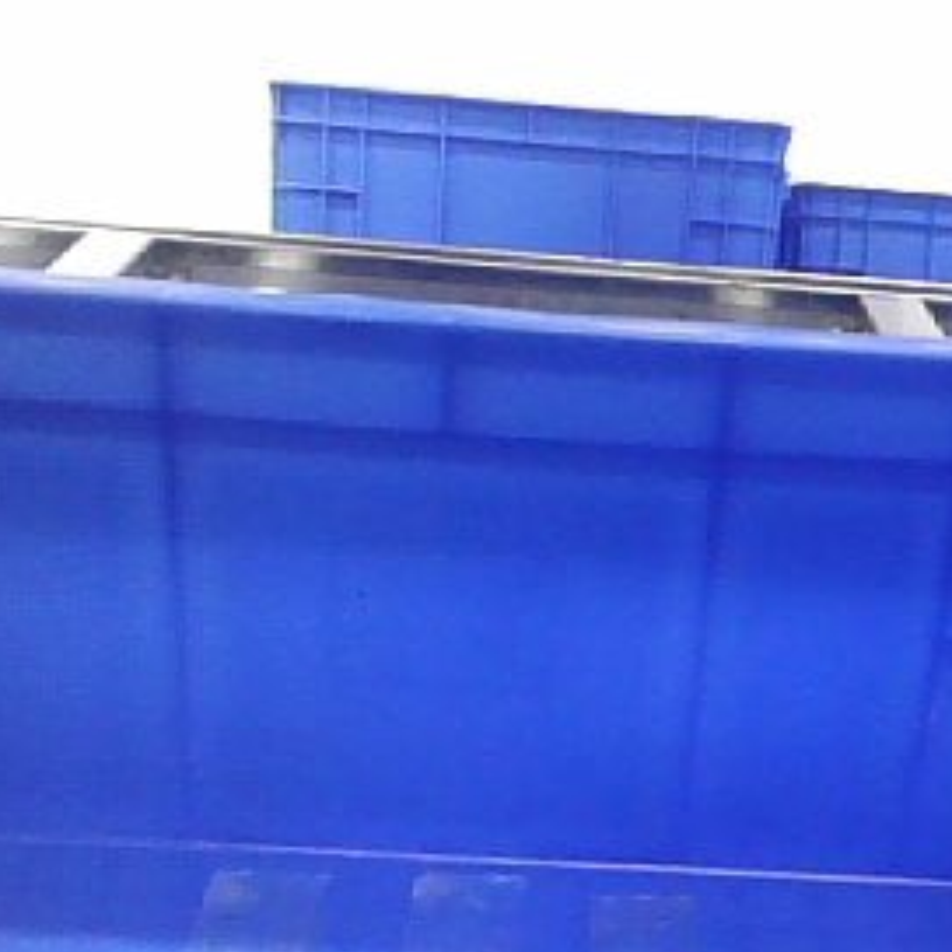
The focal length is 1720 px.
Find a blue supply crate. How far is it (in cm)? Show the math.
Position in the image: (376, 166)
Edges: (279, 156), (781, 198)
Span in pixels = sqrt((781 - 279)^2 + (198 - 156)^2) = 504 px
True span: about 42.2 cm
Distance from the camera = focal length * true span / span in pixels = 1720 * 42.2 / 504 = 144.0 cm
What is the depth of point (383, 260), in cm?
109.8
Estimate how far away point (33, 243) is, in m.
1.072
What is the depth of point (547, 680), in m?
0.464
